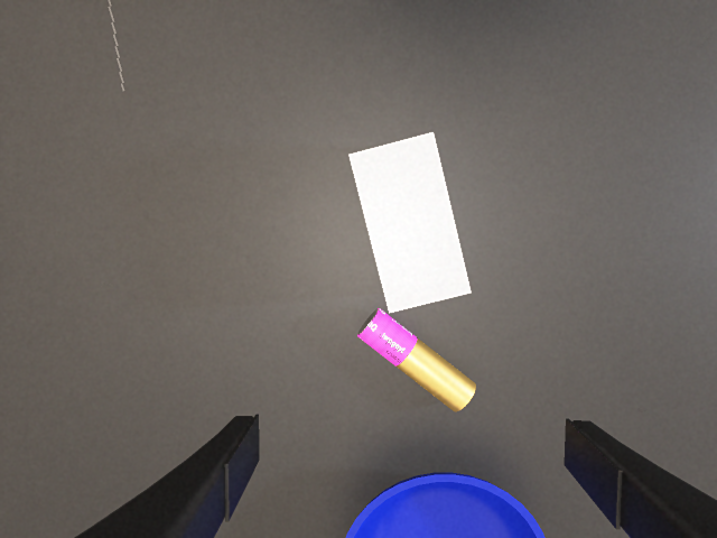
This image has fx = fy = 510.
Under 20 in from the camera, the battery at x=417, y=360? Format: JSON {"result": true}
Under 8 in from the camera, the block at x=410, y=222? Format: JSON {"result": true}
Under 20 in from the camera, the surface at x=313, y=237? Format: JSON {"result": true}
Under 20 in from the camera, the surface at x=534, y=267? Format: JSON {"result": true}
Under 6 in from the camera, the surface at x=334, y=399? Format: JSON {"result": false}
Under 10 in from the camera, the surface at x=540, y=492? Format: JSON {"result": true}
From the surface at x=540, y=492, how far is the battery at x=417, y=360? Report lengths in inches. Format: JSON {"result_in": 3.3}
